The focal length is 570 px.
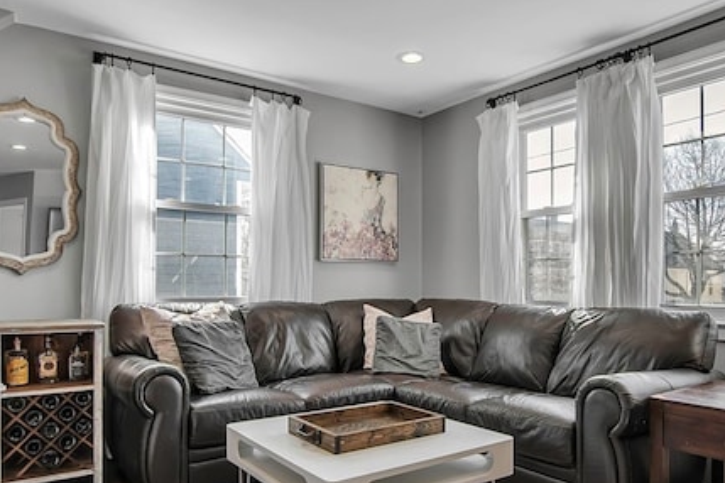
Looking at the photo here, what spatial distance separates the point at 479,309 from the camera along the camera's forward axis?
3883mm

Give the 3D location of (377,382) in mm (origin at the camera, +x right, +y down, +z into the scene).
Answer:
(94, 861, 3390)

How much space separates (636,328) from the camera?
2916mm

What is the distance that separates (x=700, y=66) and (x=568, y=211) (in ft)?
3.82

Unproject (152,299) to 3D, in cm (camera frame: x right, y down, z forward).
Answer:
(-134, 38, 364)

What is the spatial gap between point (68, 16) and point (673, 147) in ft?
11.6

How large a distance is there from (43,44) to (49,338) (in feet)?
5.67

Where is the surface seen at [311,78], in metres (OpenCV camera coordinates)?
(-0.37, -1.18, 4.26)

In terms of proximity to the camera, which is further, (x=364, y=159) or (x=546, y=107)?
(x=364, y=159)

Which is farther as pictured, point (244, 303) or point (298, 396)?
point (244, 303)

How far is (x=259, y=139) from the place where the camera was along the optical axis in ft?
13.5

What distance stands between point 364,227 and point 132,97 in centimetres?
196

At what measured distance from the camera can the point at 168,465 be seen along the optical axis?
8.66ft

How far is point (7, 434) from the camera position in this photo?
111 inches

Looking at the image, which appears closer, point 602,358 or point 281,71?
point 602,358

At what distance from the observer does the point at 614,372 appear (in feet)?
9.34

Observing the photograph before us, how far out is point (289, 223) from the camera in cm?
421

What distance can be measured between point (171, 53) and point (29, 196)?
126 cm

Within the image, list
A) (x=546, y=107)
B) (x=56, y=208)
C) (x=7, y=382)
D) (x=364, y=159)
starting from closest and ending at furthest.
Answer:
1. (x=7, y=382)
2. (x=56, y=208)
3. (x=546, y=107)
4. (x=364, y=159)

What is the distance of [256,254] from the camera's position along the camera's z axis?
403cm

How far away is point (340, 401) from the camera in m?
3.11

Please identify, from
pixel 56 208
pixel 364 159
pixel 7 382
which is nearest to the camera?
pixel 7 382

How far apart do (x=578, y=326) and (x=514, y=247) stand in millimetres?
1047
